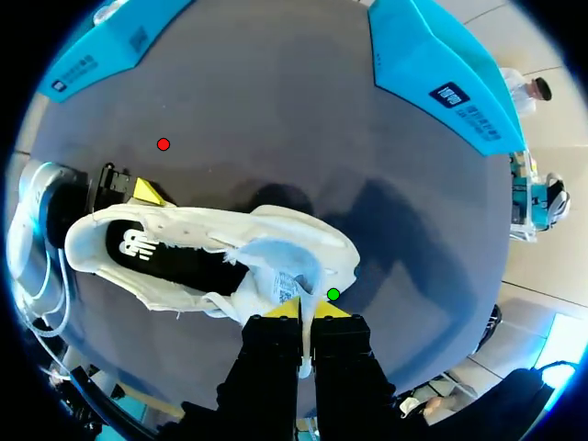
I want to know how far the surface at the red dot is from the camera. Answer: 174 millimetres.
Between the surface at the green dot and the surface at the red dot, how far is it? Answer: 257 millimetres.
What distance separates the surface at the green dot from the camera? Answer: 167 millimetres.
